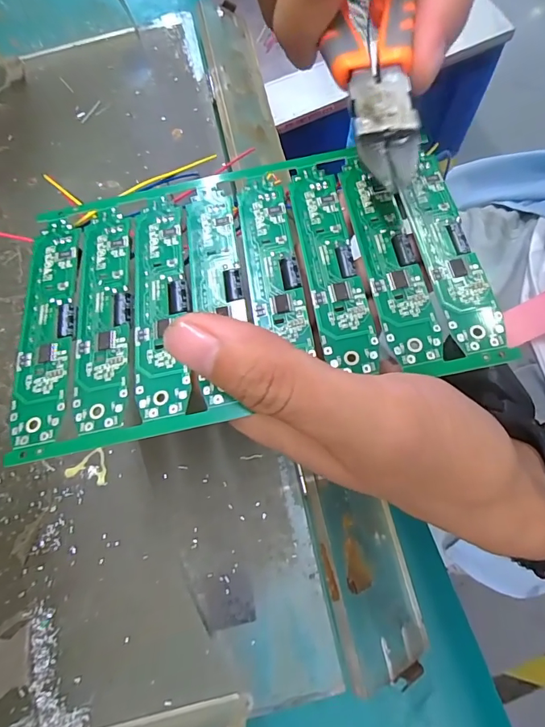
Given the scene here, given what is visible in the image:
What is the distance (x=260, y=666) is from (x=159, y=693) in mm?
45

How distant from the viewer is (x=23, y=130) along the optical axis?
0.272 m

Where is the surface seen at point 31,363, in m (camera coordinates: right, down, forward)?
(-0.081, -0.002, 0.150)

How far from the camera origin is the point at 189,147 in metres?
0.251

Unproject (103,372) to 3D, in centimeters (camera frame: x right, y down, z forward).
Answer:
(-5.5, 0.2, 14.4)

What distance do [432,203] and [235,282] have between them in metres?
0.079

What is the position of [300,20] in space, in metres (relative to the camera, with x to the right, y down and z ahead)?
(0.009, -0.115, 0.126)

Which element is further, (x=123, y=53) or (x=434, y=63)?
(x=123, y=53)

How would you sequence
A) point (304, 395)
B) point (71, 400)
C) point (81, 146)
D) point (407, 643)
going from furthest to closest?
1. point (81, 146)
2. point (407, 643)
3. point (71, 400)
4. point (304, 395)

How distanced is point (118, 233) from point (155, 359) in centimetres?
5.8

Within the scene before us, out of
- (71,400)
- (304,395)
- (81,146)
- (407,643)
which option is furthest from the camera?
(81,146)

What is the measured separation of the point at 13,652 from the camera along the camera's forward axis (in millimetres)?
208

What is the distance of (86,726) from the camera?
19.7 cm

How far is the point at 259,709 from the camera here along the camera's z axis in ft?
0.597

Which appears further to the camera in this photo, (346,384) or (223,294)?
(223,294)

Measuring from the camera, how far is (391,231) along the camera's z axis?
0.470 feet

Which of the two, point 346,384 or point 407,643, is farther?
point 407,643

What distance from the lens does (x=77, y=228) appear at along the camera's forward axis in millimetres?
168

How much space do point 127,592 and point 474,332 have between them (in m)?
0.184

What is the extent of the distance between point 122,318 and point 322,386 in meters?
0.079

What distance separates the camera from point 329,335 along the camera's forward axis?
13.5 cm

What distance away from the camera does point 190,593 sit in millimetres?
197

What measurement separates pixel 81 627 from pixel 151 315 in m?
0.147
